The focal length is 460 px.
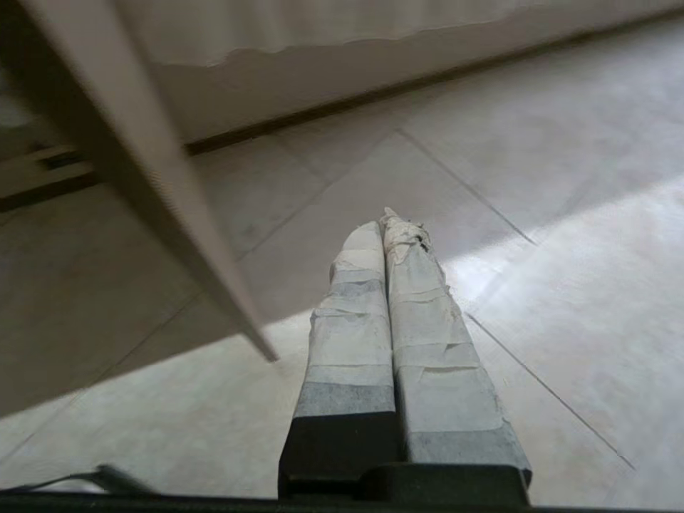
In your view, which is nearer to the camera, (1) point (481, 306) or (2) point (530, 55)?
(1) point (481, 306)

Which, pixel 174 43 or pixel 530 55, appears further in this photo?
pixel 530 55

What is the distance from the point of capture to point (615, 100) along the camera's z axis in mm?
942

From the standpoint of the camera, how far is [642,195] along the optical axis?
85.9 cm

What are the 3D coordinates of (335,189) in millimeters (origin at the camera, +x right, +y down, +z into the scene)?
(-11, -124, 847)

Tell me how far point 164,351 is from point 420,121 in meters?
0.63

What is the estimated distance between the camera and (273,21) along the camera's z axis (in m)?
0.64

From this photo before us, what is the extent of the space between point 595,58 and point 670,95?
0.17 metres

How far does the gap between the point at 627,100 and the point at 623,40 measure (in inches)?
6.83

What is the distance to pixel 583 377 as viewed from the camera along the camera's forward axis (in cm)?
72.9

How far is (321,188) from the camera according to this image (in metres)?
0.85

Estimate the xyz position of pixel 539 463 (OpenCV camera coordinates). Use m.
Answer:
(0.299, 0.312, 0.681)

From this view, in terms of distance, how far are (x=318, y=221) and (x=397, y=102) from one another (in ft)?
1.01

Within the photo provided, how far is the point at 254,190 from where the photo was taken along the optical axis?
842 mm

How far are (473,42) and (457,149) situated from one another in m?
0.20

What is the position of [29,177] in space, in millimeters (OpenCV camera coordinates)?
(-506, -128, 742)

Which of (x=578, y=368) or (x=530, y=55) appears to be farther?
(x=530, y=55)

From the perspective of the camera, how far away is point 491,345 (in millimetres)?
745

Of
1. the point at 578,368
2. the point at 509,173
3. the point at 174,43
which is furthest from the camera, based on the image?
the point at 509,173

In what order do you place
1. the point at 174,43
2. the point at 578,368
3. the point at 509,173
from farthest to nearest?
1. the point at 509,173
2. the point at 578,368
3. the point at 174,43

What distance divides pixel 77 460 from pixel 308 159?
0.61m

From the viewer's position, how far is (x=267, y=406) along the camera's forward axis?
27.88 inches

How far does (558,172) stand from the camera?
0.87 metres
